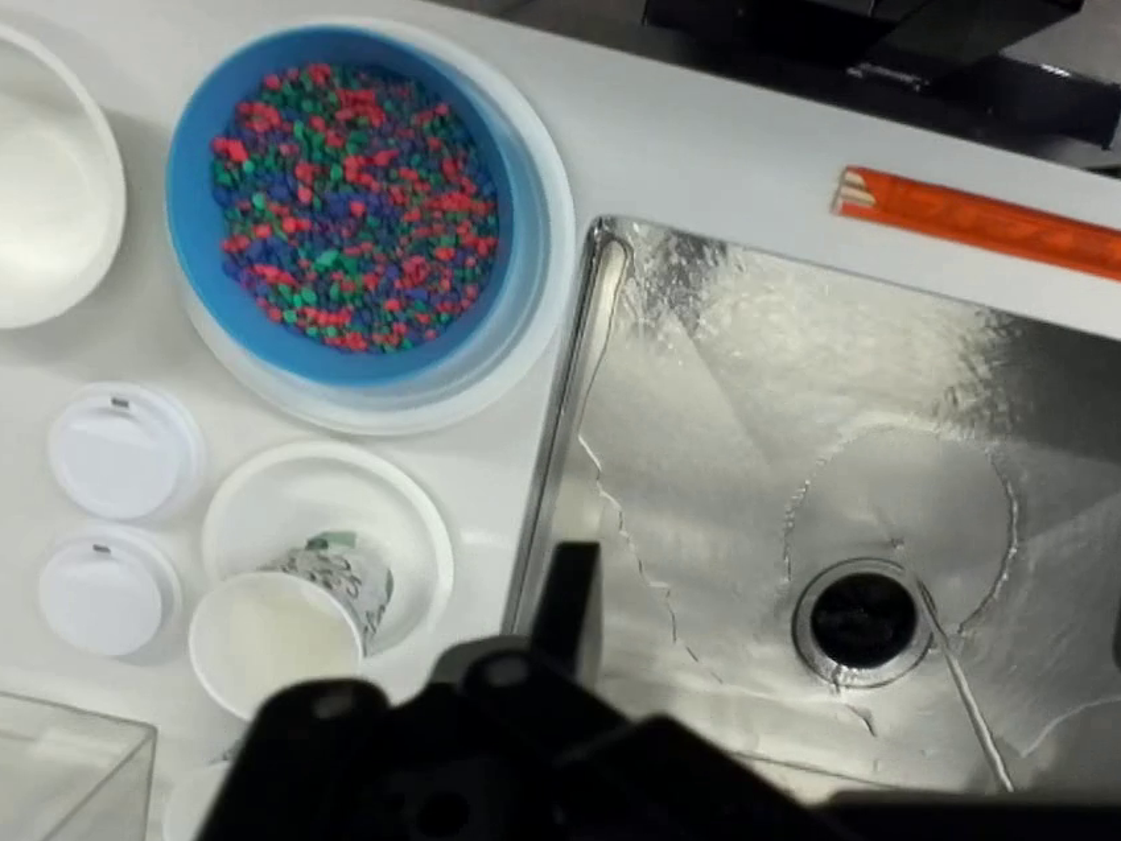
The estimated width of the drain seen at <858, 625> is 0.110m.
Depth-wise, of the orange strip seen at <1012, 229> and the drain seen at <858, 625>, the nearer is the orange strip.
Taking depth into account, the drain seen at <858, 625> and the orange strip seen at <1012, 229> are 0.364m apart.
